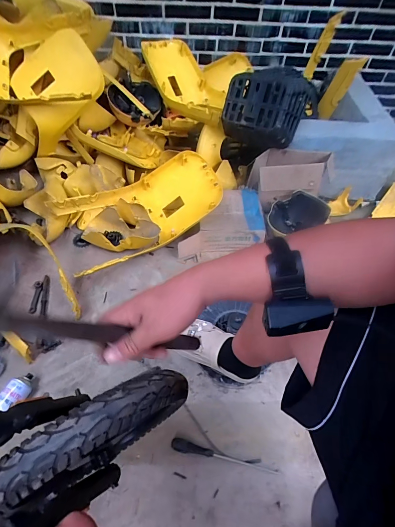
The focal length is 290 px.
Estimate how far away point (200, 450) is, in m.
0.78
